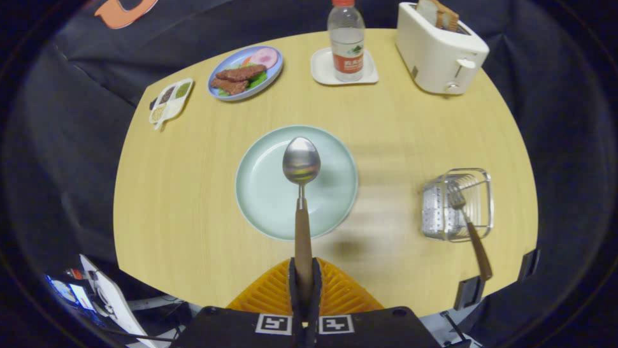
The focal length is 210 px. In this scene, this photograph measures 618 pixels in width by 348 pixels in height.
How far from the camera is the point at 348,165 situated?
321 mm

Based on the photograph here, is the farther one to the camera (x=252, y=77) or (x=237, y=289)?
(x=252, y=77)

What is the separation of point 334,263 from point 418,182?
20.1 cm

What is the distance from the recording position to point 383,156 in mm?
327

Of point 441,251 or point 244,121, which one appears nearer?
point 441,251

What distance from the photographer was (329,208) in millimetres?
314

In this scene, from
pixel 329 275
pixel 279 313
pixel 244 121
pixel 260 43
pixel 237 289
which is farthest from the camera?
pixel 260 43

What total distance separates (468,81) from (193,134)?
60.8 cm

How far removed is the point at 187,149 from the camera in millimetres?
405

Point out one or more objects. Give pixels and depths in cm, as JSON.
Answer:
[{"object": "small white tray", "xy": [323, 69], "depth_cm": 40.1}]

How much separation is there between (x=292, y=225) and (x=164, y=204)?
1.013 ft

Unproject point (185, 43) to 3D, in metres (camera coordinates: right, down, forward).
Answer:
(-0.448, -0.537, 0.480)

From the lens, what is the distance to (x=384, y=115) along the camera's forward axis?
348 millimetres

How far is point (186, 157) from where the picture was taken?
39.9 cm

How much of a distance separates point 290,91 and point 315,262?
38.5 cm

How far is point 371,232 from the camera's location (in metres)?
0.30

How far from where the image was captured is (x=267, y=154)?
0.36m

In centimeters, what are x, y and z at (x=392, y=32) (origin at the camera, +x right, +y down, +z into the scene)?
(24.4, -47.0, 41.2)
